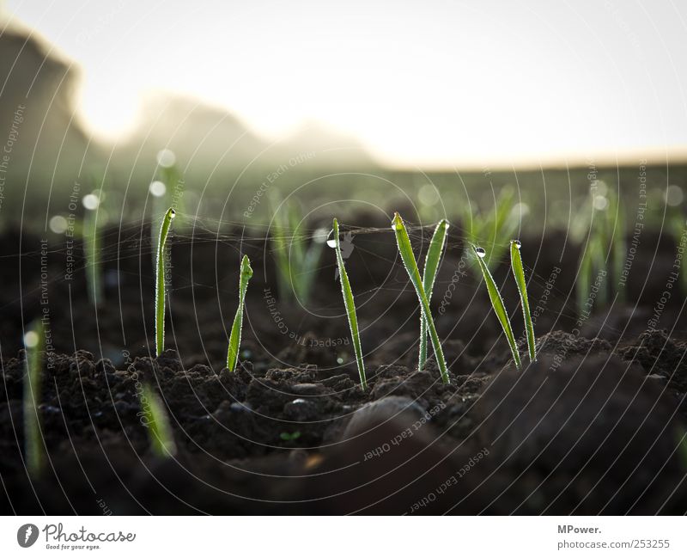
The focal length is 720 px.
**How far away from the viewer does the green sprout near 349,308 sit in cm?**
20.6

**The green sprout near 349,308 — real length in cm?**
5.0

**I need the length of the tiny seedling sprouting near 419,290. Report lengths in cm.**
4.9

